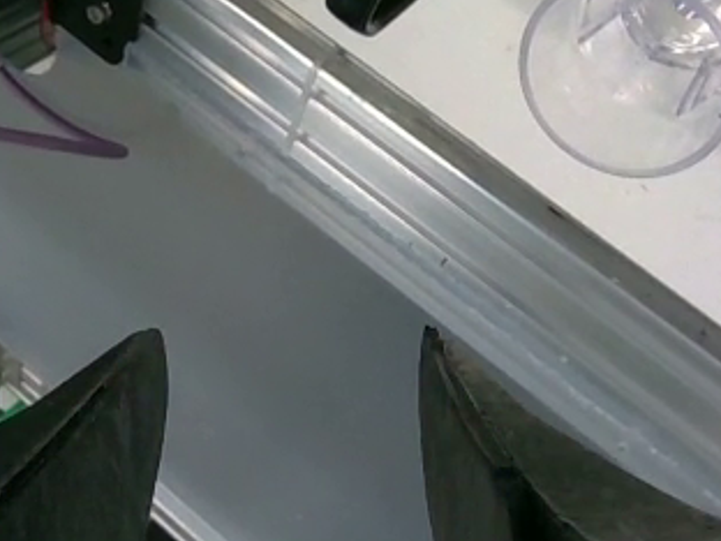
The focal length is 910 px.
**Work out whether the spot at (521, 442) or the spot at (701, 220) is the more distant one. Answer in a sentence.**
The spot at (701, 220) is further.

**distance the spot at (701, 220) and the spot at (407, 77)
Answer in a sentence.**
That's roughly 134 millimetres.

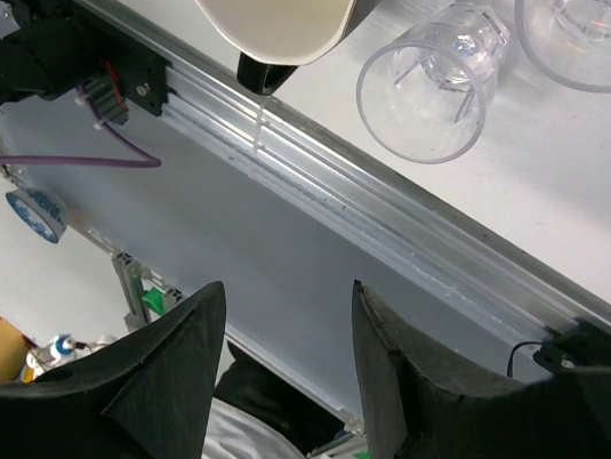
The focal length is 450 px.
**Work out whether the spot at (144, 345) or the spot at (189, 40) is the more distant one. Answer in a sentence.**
The spot at (189, 40) is further.

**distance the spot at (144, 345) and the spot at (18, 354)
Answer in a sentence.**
That's roughly 2612 millimetres.

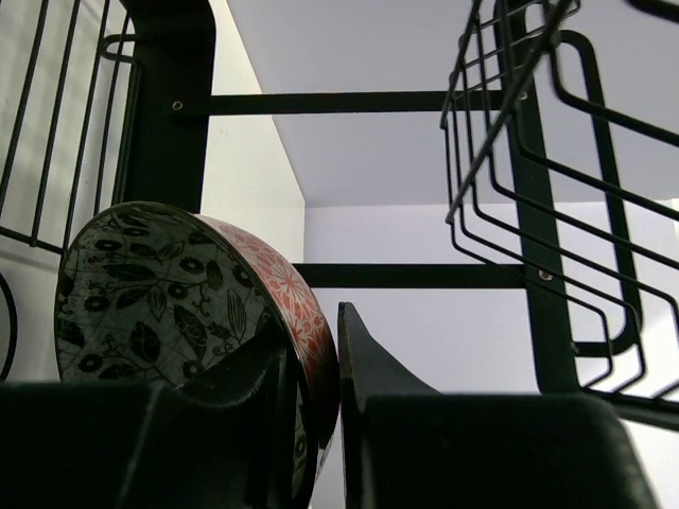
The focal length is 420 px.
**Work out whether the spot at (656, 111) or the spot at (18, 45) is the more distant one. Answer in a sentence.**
The spot at (656, 111) is further.

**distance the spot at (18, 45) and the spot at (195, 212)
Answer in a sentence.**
That's roughly 107 millimetres.

